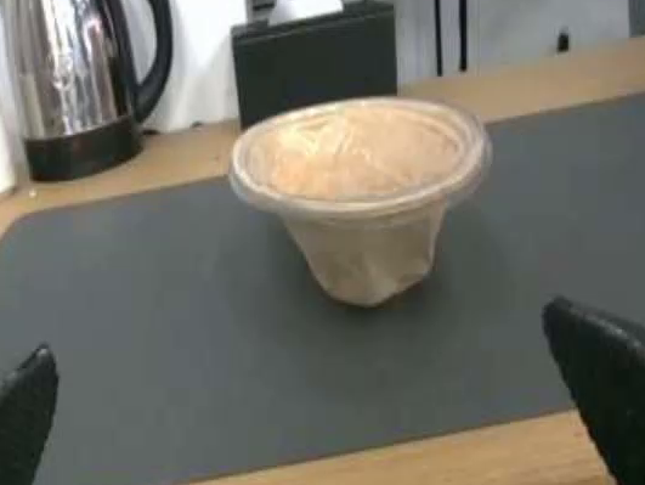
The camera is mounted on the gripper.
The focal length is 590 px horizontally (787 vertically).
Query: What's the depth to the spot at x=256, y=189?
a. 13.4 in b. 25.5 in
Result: a
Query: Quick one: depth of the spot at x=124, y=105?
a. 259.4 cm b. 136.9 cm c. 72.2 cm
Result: c
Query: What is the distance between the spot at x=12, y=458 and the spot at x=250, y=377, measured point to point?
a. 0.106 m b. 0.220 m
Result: b
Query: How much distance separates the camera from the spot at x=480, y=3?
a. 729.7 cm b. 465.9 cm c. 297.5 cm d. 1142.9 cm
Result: c
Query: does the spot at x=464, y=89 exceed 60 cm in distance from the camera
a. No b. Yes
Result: b
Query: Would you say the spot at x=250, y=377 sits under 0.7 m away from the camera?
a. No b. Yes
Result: b
